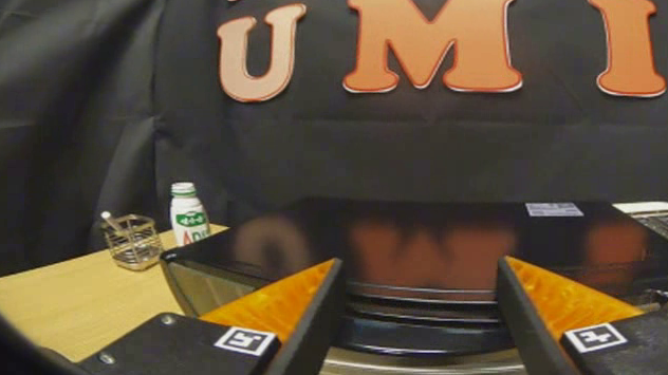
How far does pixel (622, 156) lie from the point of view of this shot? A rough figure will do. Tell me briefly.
The camera sees pixel (622, 156) at a depth of 56 cm.
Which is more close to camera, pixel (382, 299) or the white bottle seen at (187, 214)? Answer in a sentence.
Of the two, pixel (382, 299) and the white bottle seen at (187, 214), the one nearest the camera is pixel (382, 299).
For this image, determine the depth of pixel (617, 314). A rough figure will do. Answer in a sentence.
From where the picture was taken, pixel (617, 314) is about 8 cm away.
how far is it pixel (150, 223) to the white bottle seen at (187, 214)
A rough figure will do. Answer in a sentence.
The straight-line distance between pixel (150, 223) and the white bottle seen at (187, 214) is 13 cm.
